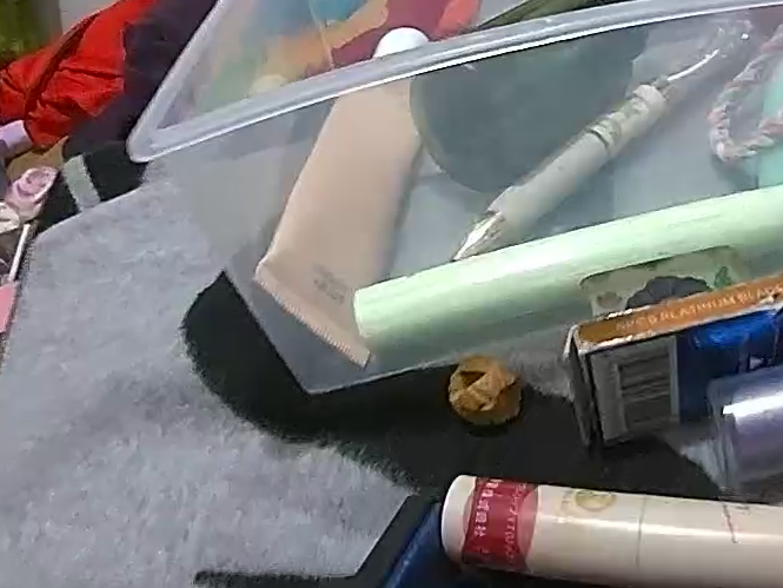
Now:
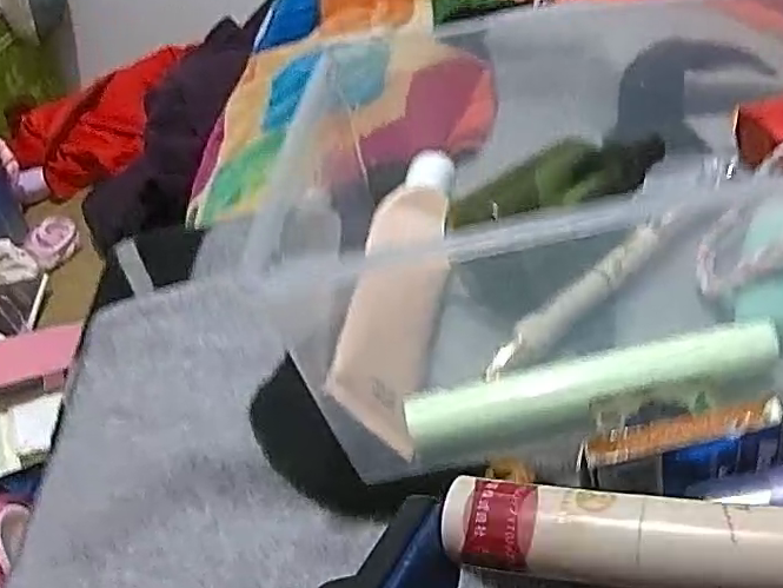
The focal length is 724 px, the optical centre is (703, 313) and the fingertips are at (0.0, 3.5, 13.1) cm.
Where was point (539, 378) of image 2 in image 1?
[521, 256]
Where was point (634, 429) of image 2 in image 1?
[639, 310]
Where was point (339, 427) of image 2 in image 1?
[277, 332]
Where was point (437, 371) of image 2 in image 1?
[401, 259]
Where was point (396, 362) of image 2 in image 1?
[348, 249]
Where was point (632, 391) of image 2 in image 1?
[636, 267]
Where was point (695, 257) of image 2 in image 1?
[708, 118]
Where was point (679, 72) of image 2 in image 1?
out of view
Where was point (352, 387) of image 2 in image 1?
[290, 278]
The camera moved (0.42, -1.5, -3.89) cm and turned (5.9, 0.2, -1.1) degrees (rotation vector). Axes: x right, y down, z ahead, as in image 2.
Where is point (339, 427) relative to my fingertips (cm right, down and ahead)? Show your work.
Same point in image 1: (277, 332)
Lens distortion: too large to triangulate
Estimated depth ≈ 16.8 cm
Right of the camera ≈ -9.4 cm
Down from the camera ≈ 2.9 cm
Offset = (right, down, depth) − fingertips = (-9.4, 2.9, 16.8) − (0.0, 3.5, 13.1) = (-9.4, -0.6, 3.7) cm
If I closed now, would that point be between the fingertips? no
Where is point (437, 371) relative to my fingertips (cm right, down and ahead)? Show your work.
Same point in image 1: (401, 259)
Lens distortion: too large to triangulate
Estimated depth ≈ 16.7 cm
Right of the camera ≈ -6.5 cm
Down from the camera ≈ 1.4 cm
Offset = (right, down, depth) − fingertips = (-6.5, 1.4, 16.7) − (0.0, 3.5, 13.1) = (-6.5, -2.1, 3.6) cm
If I closed now, would that point be between the fingertips? no
